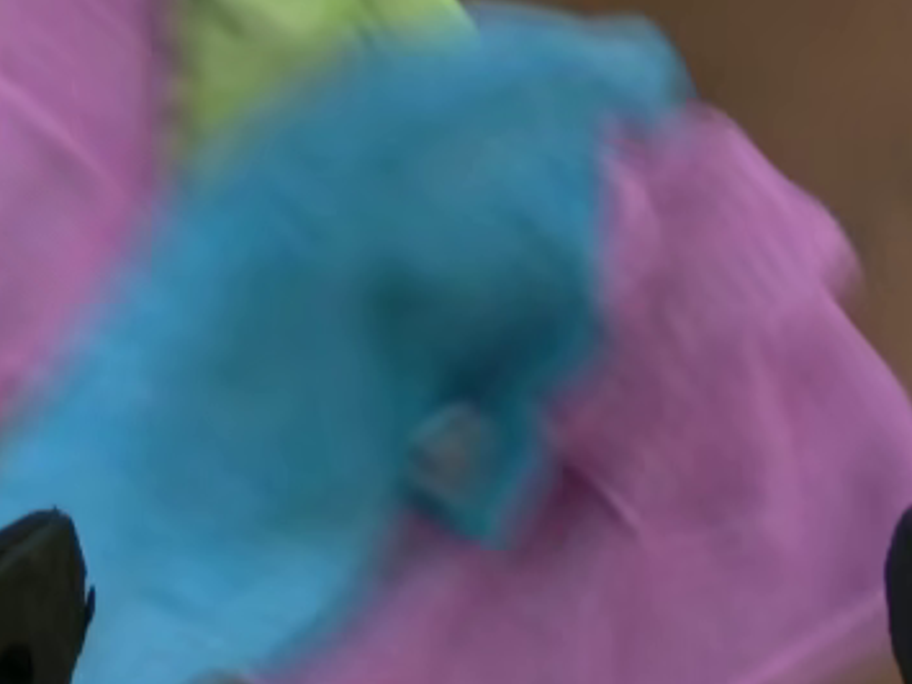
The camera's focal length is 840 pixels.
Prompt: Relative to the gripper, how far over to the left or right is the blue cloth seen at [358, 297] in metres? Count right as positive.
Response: -0.033

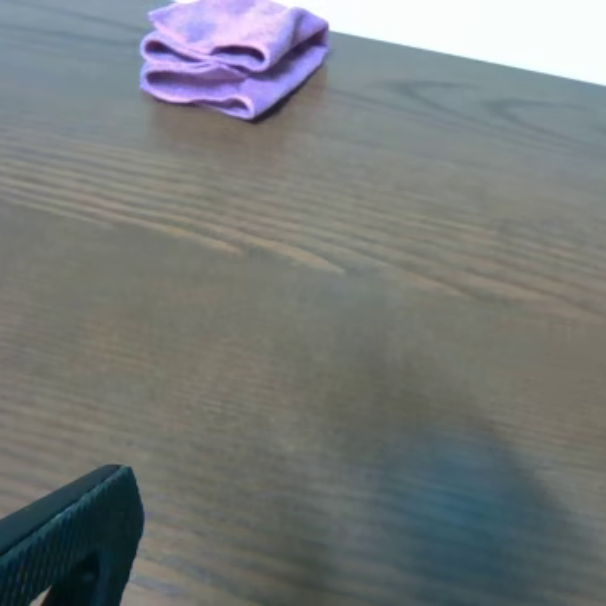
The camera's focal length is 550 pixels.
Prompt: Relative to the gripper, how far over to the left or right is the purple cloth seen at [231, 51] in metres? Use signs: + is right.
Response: -0.116

